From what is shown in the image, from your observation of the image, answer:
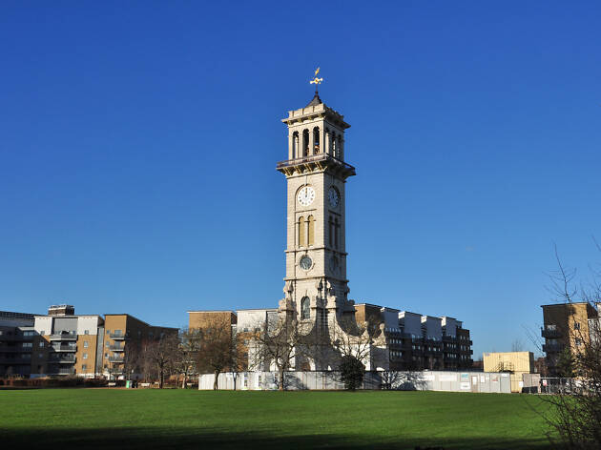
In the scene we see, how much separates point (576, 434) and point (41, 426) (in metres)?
23.7

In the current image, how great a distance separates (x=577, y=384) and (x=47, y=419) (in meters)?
26.3

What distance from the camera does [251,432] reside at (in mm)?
28250

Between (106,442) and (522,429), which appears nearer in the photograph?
(106,442)

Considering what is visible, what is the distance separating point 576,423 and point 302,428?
15206 millimetres

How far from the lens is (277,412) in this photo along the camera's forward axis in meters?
40.6

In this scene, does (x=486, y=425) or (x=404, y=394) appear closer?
(x=486, y=425)

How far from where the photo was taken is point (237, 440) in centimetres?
2520

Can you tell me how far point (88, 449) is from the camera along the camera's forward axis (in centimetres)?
2266

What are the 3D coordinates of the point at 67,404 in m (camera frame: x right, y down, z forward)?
(-16.11, 12.42, 47.25)

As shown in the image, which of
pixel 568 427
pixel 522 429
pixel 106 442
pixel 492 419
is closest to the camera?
pixel 568 427

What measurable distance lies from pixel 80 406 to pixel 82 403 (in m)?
4.08

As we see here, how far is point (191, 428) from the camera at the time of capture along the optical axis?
2978 centimetres

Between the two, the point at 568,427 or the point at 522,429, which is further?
the point at 522,429

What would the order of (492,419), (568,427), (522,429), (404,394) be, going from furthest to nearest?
(404,394), (492,419), (522,429), (568,427)

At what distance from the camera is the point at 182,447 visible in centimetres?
2312

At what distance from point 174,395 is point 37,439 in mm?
42675

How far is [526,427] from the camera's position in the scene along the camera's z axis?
30875 millimetres

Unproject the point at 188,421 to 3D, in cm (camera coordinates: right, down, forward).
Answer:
(-545, 958, 3325)

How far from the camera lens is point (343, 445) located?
938 inches

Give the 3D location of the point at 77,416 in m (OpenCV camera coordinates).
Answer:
(-11.86, 10.18, 36.41)

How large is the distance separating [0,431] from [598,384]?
76.7 ft

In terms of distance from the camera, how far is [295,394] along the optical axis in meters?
70.4
